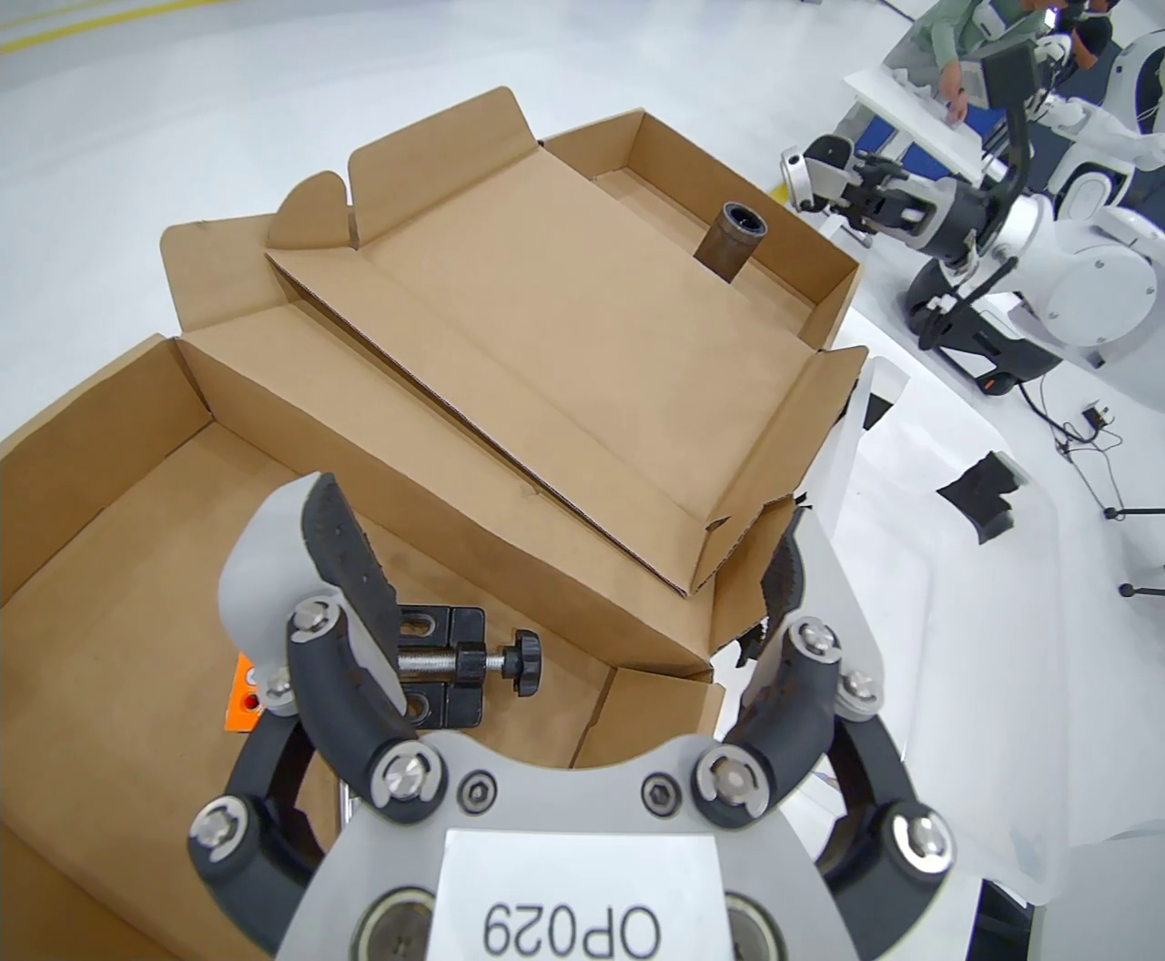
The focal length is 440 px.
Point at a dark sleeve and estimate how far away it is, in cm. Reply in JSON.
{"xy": [728, 246], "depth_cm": 43.0}
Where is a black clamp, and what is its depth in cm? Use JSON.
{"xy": [446, 665], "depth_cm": 20.1}
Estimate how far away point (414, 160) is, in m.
0.30
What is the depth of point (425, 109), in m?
1.63
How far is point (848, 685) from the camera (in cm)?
8.0
